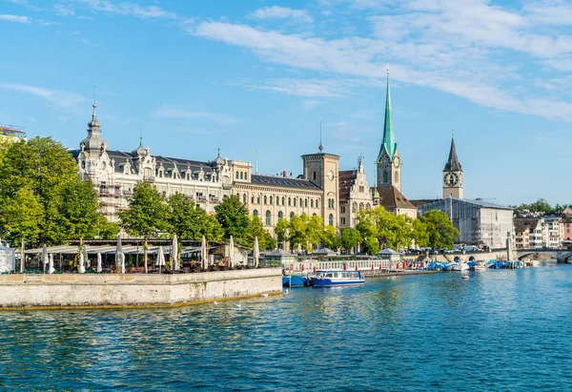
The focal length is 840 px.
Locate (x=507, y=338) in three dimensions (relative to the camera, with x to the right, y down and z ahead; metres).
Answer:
(15.36, 9.84, 57.91)

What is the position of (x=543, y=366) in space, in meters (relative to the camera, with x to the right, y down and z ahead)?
(14.63, 9.68, 47.41)

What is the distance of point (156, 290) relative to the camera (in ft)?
230

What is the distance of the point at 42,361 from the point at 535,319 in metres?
41.1

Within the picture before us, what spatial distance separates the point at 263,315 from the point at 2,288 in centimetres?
2119

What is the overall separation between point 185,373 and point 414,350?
609 inches

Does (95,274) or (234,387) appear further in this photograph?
(95,274)

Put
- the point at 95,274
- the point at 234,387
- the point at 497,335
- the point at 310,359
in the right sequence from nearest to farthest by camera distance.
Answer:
the point at 234,387 < the point at 310,359 < the point at 497,335 < the point at 95,274

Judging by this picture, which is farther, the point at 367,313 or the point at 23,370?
the point at 367,313

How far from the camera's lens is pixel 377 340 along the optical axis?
5584 cm

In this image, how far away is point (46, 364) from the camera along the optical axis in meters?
45.8

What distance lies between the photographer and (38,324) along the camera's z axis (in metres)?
58.8

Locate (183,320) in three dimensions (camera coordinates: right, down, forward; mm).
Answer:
(-7631, 9299, 62219)

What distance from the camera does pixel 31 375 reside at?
4331 cm

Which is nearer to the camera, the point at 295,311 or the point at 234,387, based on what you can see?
the point at 234,387

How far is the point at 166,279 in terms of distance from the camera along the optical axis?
70.3 meters

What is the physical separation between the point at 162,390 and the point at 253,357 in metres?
9.28

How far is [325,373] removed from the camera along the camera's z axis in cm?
4469

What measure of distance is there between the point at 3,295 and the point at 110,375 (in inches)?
1078

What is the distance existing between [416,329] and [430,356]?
462 inches

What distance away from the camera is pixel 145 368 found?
45375mm

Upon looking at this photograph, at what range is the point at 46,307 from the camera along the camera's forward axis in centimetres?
6825

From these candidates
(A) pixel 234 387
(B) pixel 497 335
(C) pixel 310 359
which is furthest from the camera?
(B) pixel 497 335
